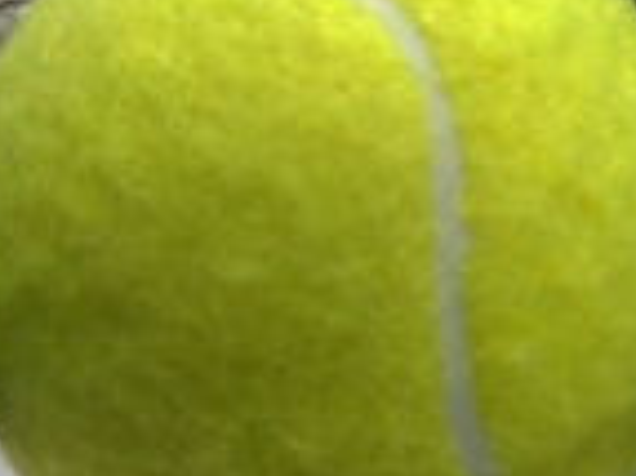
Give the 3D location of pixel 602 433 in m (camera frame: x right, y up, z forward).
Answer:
(0.024, -0.017, 0.082)

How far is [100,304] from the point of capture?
77mm

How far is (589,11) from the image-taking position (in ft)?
0.272

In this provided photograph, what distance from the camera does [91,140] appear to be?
0.075 metres

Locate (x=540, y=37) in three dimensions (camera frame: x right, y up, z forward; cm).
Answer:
(1.7, 1.6, 7.8)

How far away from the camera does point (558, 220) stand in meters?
0.076

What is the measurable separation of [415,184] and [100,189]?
24 mm

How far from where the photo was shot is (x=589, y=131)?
3.07 inches

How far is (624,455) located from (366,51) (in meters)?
0.042

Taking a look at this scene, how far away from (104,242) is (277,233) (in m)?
0.014

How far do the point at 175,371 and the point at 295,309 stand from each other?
11mm

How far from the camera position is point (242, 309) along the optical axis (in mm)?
74

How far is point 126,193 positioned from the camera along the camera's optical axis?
74 millimetres

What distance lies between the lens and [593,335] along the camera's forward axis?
0.079 m

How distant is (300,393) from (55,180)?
0.026 m

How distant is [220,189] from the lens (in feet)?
0.238

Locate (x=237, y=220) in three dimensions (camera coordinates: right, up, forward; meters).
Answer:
(-0.006, 0.001, 0.073)
